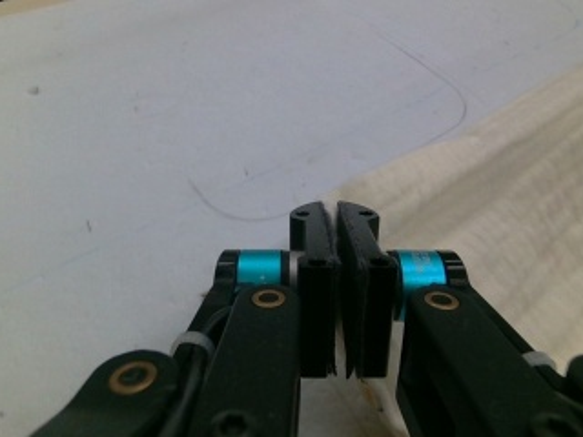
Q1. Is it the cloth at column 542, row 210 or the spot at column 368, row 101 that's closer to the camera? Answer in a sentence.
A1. Looking at the cloth at column 542, row 210 and the spot at column 368, row 101, the camera sits closer to the cloth at column 542, row 210.

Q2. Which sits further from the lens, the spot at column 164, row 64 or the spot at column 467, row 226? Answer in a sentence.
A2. When the spot at column 467, row 226 and the spot at column 164, row 64 are compared by camera distance, the farther is the spot at column 164, row 64.

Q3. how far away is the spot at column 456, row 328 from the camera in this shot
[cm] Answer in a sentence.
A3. Looking through the camera, the spot at column 456, row 328 is about 6 centimeters away.

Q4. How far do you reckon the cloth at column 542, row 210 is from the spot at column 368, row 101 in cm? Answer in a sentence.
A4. Taking depth into account, the cloth at column 542, row 210 and the spot at column 368, row 101 are 9 centimeters apart.

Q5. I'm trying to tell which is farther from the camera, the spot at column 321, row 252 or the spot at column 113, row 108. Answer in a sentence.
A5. Depth comparison of the spot at column 321, row 252 and the spot at column 113, row 108: the farther is the spot at column 113, row 108.

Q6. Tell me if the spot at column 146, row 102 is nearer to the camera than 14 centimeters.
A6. No.

